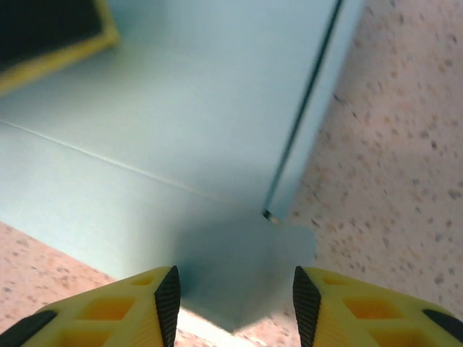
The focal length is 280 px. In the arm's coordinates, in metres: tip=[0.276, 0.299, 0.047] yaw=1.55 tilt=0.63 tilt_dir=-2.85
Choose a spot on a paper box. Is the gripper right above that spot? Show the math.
Paper box: pixel (239, 261)
Spot straight below the gripper: (238, 279)
Error right in the picture ≈ 0.001 m
Error up in the picture ≈ 0.006 m
Picture right, in the arm's axes = (cos(yaw), sin(yaw)) = (cos(1.55), sin(1.55)) = (0.021, 1.000)
Picture up, in the arm's axes = (-sin(yaw), cos(yaw)) = (-1.000, 0.021)
Move = error right × picture right + error up × picture up = 0.001 × (0.021, 1.000) + 0.006 × (-1.000, 0.021) = (-0.006, 0.001) m
Target = tip + move = (0.276, 0.299) + (-0.006, 0.001) = (0.270, 0.300) m
Distance to move = √((-0.006)² + 0.001²) = 0.006 m
Lined up (within 0.02 m)? 0.006 < 0.02, so yes
